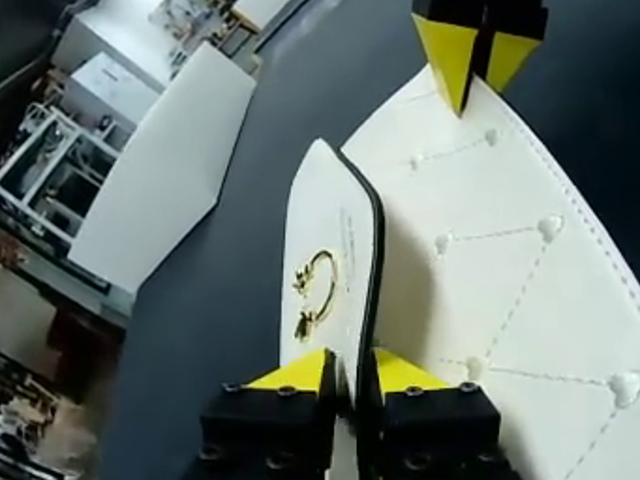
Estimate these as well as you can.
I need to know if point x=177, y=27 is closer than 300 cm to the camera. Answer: Nope
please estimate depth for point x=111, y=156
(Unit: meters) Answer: 3.806
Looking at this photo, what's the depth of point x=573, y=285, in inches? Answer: 3.3
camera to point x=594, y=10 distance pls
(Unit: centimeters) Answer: 17.5
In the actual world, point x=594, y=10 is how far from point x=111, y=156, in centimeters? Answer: 442.9
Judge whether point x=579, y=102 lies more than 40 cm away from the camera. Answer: Nope
